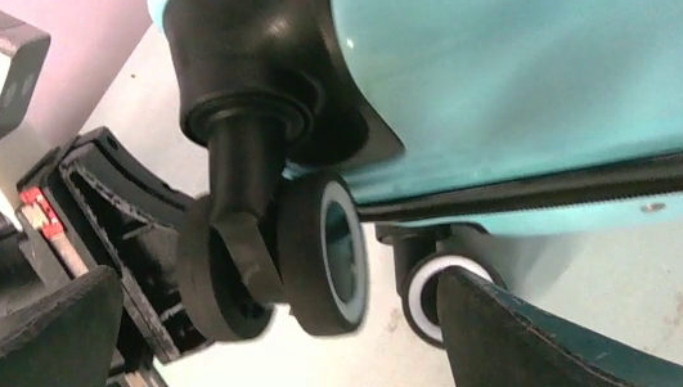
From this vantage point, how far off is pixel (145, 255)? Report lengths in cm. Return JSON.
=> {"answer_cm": 23}
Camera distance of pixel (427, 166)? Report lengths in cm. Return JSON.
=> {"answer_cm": 21}
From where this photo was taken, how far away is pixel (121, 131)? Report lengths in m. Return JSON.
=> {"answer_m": 0.53}
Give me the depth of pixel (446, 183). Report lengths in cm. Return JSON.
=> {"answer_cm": 22}
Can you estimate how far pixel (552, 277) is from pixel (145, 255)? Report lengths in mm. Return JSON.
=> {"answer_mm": 227}
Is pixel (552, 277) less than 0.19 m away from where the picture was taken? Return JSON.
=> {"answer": false}
